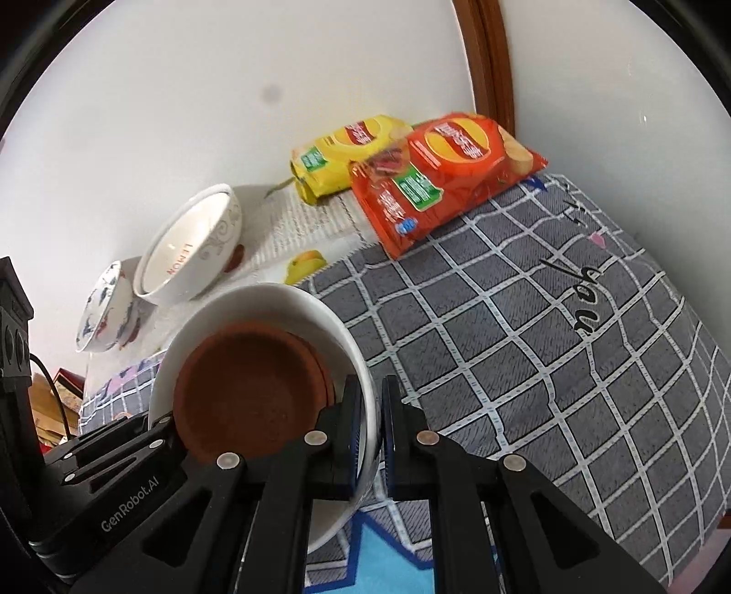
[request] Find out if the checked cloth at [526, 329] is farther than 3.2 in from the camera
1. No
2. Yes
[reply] 2.
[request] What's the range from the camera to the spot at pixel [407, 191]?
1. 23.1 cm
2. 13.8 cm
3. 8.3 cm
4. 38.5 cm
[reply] 1.
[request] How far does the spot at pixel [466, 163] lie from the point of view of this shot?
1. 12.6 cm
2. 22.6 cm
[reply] 2.
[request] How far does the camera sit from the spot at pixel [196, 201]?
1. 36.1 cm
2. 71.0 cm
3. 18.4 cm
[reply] 1.
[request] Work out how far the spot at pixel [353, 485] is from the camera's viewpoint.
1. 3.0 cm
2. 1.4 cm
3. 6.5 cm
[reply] 3.
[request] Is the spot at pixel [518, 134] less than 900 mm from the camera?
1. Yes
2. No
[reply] 1.
